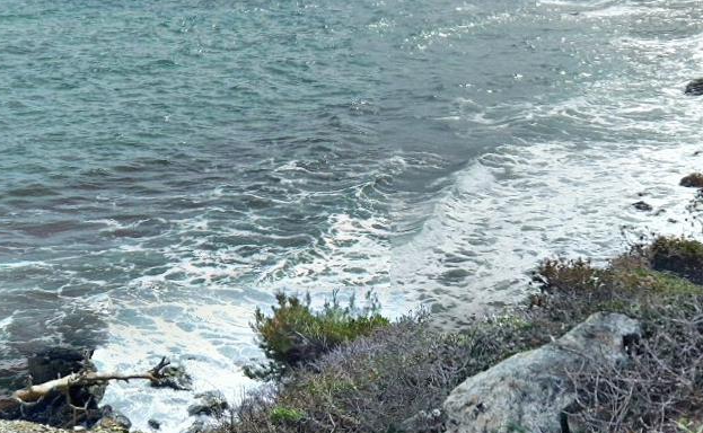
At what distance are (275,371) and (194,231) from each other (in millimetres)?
5117

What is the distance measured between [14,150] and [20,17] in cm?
3250

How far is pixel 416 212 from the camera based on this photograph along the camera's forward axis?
1628 cm

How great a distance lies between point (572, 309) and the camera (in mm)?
7305

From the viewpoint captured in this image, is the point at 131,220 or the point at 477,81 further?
the point at 477,81

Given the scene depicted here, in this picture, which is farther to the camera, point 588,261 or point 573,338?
point 588,261

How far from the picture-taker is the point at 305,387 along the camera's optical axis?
841 cm

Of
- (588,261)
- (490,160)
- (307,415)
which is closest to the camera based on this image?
(307,415)

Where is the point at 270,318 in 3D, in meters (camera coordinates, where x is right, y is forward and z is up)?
(-1.07, 11.48, -1.32)

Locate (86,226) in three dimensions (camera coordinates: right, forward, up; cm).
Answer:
(-473, 1528, -18)

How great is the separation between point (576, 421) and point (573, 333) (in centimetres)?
81

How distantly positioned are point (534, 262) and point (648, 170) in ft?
18.7

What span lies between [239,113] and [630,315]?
19.1 m

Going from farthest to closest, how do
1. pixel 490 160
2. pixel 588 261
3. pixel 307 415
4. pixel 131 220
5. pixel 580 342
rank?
pixel 490 160 > pixel 131 220 > pixel 588 261 > pixel 307 415 > pixel 580 342

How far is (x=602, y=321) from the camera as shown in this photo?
6040 millimetres

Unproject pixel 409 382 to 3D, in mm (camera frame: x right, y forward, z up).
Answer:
(418, 7046, -1276)

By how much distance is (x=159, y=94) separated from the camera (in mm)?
26612

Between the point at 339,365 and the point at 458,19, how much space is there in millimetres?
39367

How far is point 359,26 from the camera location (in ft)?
145

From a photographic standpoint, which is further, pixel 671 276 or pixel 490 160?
pixel 490 160

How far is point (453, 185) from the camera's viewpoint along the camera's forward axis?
58.1ft

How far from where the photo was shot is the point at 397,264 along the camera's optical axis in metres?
13.8

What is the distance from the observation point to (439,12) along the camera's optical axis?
49046 millimetres
